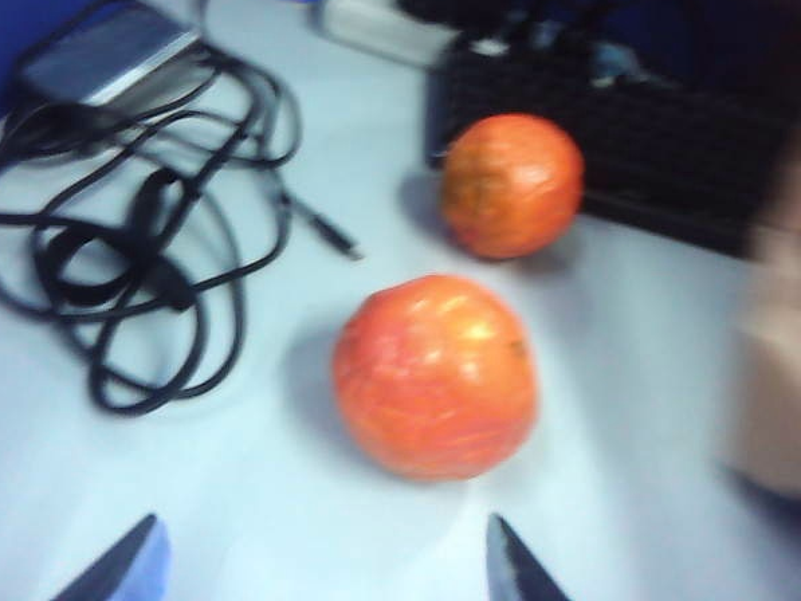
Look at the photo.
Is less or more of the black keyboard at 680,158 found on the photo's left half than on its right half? Less.
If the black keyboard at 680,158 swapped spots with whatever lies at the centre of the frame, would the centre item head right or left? Right.
